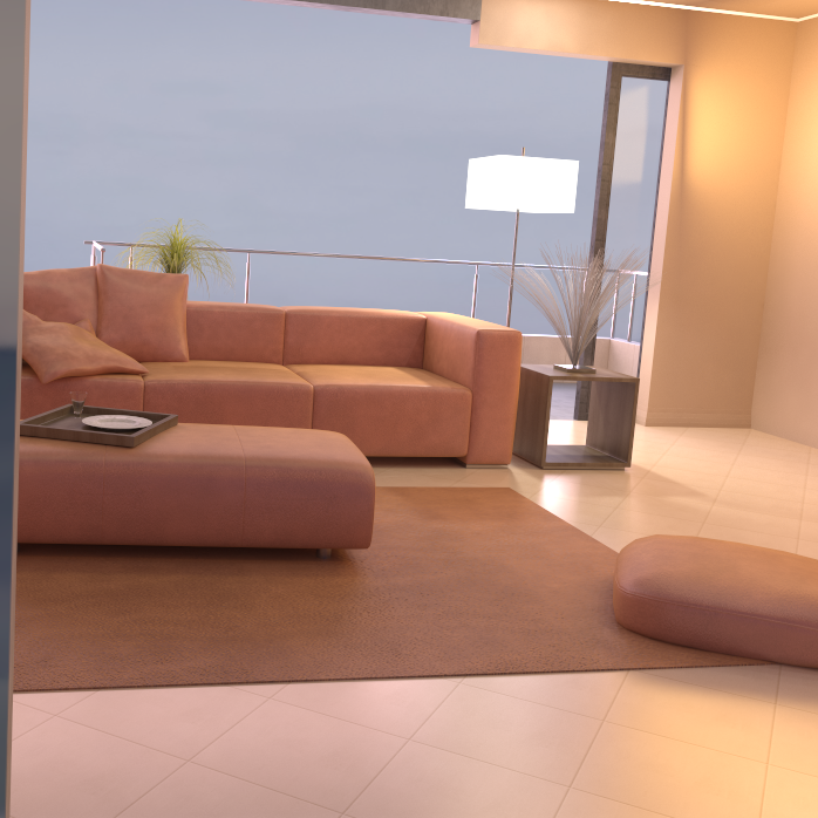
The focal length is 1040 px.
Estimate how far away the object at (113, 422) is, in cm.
357.3
